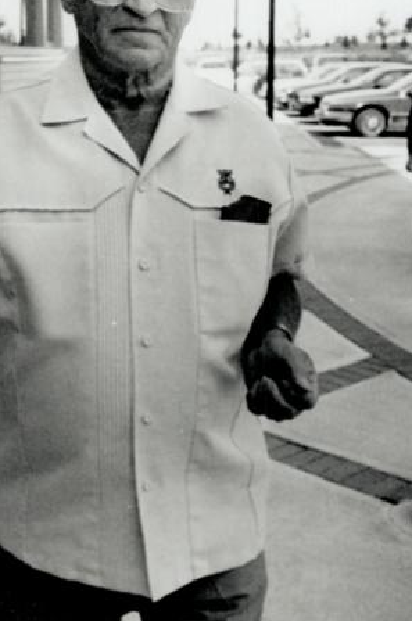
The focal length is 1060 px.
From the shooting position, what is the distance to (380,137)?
81.2ft

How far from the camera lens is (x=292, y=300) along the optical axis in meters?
1.98

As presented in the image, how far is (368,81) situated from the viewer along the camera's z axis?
2598 centimetres

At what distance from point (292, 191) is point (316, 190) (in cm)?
1223

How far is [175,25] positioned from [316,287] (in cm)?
658

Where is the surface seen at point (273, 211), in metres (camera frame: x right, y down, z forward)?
(0.12, -0.17, 1.88)

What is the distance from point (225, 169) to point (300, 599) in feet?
6.81

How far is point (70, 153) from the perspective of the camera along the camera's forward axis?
5.78 ft

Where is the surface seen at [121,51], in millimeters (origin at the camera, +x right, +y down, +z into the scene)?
(-142, -428, 1797)

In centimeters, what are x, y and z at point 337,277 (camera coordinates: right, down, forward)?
(107, -26, 876)

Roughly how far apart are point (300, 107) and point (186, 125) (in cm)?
2636

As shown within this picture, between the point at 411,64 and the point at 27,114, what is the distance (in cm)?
2796

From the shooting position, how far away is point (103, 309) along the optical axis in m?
1.73

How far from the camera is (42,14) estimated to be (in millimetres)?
11130

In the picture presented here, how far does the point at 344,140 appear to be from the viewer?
23.5 m

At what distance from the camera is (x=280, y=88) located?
3117cm

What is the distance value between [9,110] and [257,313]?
55cm

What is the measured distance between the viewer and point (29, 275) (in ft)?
5.62
